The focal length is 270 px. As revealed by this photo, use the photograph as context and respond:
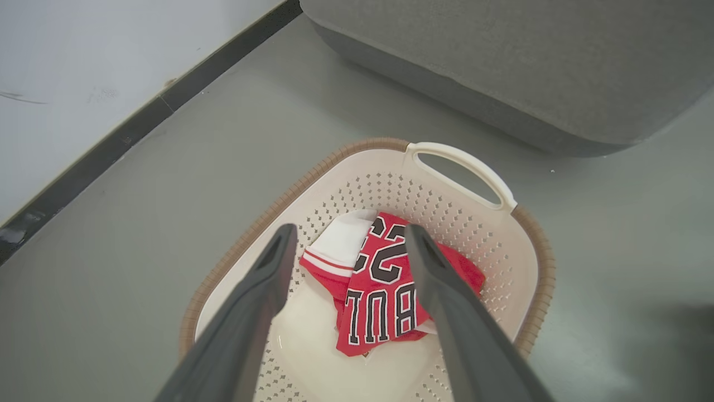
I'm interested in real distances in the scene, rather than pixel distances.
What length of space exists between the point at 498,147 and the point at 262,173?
1.350 feet

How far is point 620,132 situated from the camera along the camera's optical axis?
28.6 cm

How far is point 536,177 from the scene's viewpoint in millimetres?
428

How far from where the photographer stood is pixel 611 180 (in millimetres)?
416

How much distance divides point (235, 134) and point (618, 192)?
0.672 meters

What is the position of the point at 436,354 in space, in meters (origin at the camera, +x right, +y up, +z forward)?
(0.094, -0.166, 0.315)

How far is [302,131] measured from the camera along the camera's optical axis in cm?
51.3

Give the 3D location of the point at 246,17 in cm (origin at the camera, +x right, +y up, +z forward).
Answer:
(-24.4, 43.6, 58.3)

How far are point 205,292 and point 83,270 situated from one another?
0.379 m

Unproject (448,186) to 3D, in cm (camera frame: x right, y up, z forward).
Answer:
(9.3, 2.8, 27.7)

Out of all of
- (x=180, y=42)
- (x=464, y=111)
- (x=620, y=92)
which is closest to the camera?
(x=620, y=92)

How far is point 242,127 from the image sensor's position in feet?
1.749

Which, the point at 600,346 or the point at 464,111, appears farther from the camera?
the point at 464,111

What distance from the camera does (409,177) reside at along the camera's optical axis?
0.305 m

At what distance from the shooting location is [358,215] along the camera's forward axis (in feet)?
1.221

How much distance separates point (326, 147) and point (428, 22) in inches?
9.74

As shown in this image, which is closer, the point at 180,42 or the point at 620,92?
the point at 620,92

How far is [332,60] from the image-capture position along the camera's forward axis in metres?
0.593

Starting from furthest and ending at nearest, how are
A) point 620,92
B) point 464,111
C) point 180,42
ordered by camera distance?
1. point 180,42
2. point 464,111
3. point 620,92

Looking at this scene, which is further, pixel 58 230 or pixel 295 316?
pixel 58 230

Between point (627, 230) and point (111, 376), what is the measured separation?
773 millimetres

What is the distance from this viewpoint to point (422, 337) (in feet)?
1.084

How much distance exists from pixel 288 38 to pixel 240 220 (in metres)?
0.474
